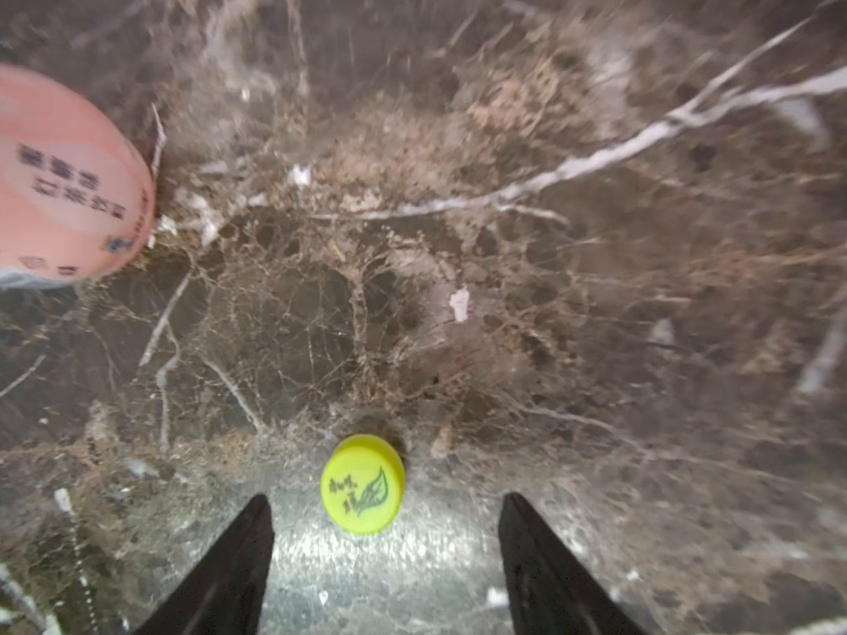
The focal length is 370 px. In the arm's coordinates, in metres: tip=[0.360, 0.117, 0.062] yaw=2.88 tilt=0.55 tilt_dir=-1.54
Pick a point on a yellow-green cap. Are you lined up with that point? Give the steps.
Yellow-green cap: at (364, 475)
Going straight down, the gripper lands at: (404, 464)
Offset right in the image ≈ -0.015 m
Offset up in the image ≈ -0.003 m
Image right, in the arm's axes = (cos(yaw), sin(yaw)) = (cos(2.88), sin(2.88)) = (-0.966, 0.259)
Image up, in the arm's axes = (-sin(yaw), cos(yaw)) = (-0.259, -0.966)
Move = offset right × image right + offset up × image up = -0.015 × (-0.966, 0.259) + (-0.003) × (-0.259, -0.966) = (0.015, -0.001) m
New position = tip + move = (0.360, 0.117) + (0.015, -0.001) = (0.375, 0.116) m
Length of the move = √(0.015² + (-0.001)²) = 0.015 m
Lined up (within 0.02 m)? 0.015 < 0.02, so yes
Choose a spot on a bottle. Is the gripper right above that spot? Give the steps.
Bottle: at (9, 185)
Going straight down, the gripper lands at: (404, 464)
Offset right in the image ≈ -0.102 m
Offset up in the image ≈ 0.080 m
Image right, in the arm's axes = (cos(yaw), sin(yaw)) = (cos(2.88), sin(2.88)) = (-0.966, 0.259)
Image up, in the arm's axes = (-sin(yaw), cos(yaw)) = (-0.259, -0.966)
Move = offset right × image right + offset up × image up = -0.102 × (-0.966, 0.259) + 0.080 × (-0.259, -0.966) = (0.078, -0.104) m
New position = tip + move = (0.360, 0.117) + (0.078, -0.104) = (0.438, 0.013) m
Length of the move = √(0.078² + (-0.104)²) = 0.130 m
Lined up (within 0.02 m)? 0.130 ≥ 0.02, so no
